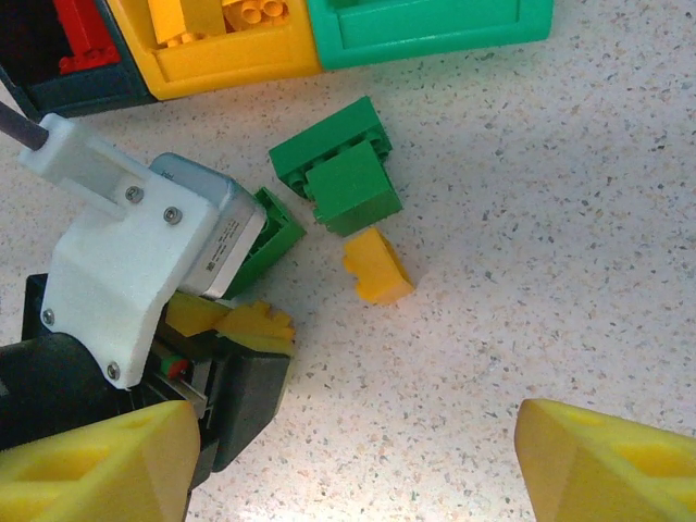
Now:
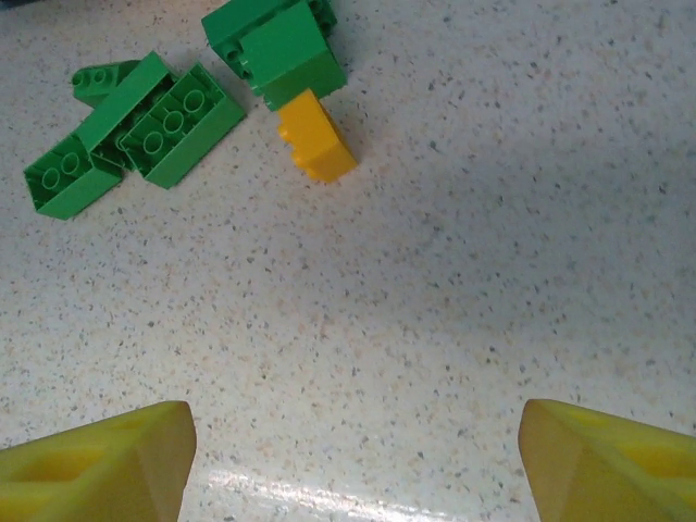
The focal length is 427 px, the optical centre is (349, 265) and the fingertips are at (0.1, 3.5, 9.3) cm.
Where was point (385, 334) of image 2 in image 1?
[444, 460]
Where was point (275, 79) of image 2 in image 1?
[339, 214]
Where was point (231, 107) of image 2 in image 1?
[293, 229]
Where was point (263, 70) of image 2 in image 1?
[328, 202]
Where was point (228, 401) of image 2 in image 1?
[287, 516]
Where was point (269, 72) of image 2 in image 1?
[333, 205]
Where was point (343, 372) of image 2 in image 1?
[402, 496]
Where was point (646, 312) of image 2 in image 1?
out of view
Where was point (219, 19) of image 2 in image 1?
[286, 152]
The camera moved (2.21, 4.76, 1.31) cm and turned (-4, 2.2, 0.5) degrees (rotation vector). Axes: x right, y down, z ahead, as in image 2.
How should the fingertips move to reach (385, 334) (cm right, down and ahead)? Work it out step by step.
In image 1: (444, 460)
Lens distortion: small
With the camera's turn undone = (444, 460) rotated by (4, -2.2, -0.5) degrees = (426, 423)
Parallax in y = 423 - 334 = 89 px
Pixels from centre = 423 - 265 = 158 px
Depth = (focal length * move down - pixels from centre * move ahead) / parallax = (427 * 4.76 - 158 * 1.31) / 89 = (2032.52 - 206.98) / 89 = 1825.54 / 89 = 20.5 cm
Right of the camera = (x - centre x) * depth / focal length = (385 - 349) * 20.5 / 427 = 1.7 cm
Down from the camera = (y - centre y) * depth / focal length = (334 - 265) * 20.5 / 427 = 3.3 cm
From the fingertips = (right, down, depth) - fingertips = (1.7, 3.3, 20.5) - (0.1, 3.5, 9.3) = (1.6, -0.2, 11.2) cm
If I closed now, would that point be between the fingertips? no
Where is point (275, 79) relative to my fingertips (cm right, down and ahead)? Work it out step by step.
In image 1: (339, 214)
Lens distortion: small
With the camera's turn undone = (339, 214) rotated by (4, -2.2, -0.5) degrees = (322, 184)
Parallax in y = 184 - 79 = 105 px
Pixels from centre = 184 - 265 = -81 px
Depth = (focal length * move down - pixels from centre * move ahead) / parallax = (427 * 4.76 - (-81) * 1.31) / 105 = (2032.52 - (-106.11)) / 105 = 2138.63 / 105 = 20.4 cm
Right of the camera = (x - centre x) * depth / focal length = (275 - 349) * 20.4 / 427 = -3.5 cm
Down from the camera = (y - centre y) * depth / focal length = (79 - 265) * 20.4 / 427 = -8.9 cm
From the fingertips = (right, down, depth) - fingertips = (-3.5, -8.9, 20.4) - (0.1, 3.5, 9.3) = (-3.6, -12.4, 11.1) cm
If I closed now, would that point be between the fingertips? no
